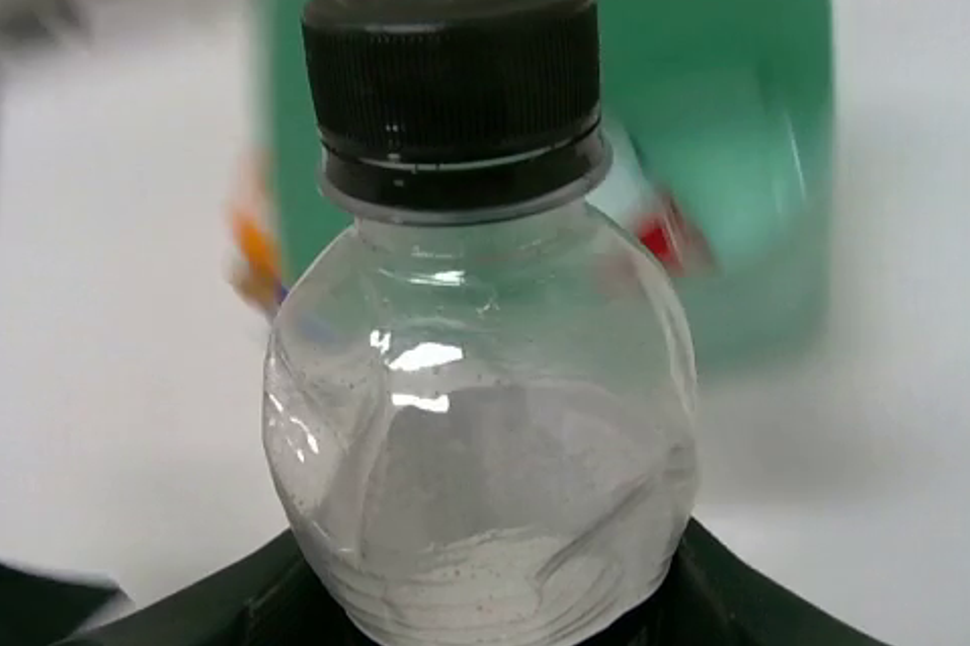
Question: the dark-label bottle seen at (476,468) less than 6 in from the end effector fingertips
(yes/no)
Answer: Yes

